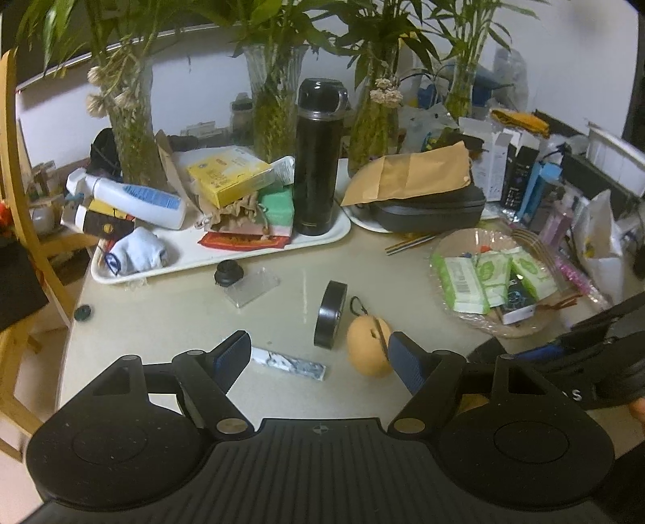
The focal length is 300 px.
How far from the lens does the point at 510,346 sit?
0.334 m

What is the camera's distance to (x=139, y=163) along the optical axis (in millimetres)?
437

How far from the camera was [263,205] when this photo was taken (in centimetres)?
42.4

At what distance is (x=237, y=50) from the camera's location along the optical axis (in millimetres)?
462

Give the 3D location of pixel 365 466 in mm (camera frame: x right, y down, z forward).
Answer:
(8, 37, 48)

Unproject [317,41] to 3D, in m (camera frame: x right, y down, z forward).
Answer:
(-0.005, -0.333, 0.345)

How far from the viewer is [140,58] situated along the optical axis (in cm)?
21.8

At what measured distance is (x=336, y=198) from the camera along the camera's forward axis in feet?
1.785

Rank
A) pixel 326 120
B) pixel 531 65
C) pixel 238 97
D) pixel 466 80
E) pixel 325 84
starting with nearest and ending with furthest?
pixel 325 84 < pixel 326 120 < pixel 466 80 < pixel 238 97 < pixel 531 65

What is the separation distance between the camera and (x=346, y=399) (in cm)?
28.4

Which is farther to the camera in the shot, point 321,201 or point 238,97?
point 238,97

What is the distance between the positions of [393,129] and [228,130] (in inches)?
20.69

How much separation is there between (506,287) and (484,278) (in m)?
0.039

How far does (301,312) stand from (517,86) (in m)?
1.378

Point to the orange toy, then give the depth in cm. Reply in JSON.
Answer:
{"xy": [368, 350], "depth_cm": 28.4}

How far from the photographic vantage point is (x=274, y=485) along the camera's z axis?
0.043 meters

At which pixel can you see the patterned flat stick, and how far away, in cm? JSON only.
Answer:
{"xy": [288, 363], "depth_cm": 30.0}

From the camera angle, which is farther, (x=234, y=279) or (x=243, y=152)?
(x=243, y=152)

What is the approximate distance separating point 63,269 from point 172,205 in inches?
24.55

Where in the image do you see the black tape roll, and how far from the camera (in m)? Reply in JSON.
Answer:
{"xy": [331, 314], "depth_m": 0.285}
